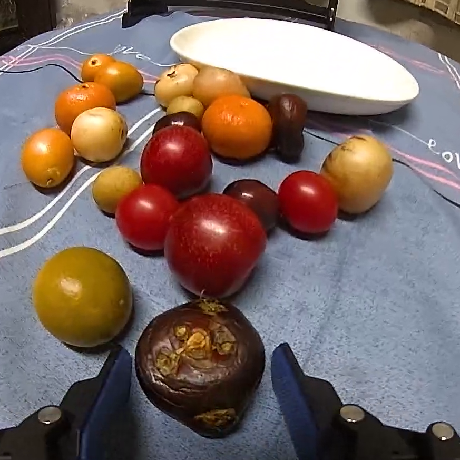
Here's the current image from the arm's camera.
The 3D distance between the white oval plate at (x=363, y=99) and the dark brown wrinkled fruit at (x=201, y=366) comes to 22 centimeters.
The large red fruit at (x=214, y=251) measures 4 centimeters across.
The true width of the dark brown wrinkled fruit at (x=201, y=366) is 4 centimeters.
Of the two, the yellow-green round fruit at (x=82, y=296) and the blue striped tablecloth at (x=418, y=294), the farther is the blue striped tablecloth.
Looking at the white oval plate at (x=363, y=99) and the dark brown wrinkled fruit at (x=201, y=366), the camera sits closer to the dark brown wrinkled fruit.
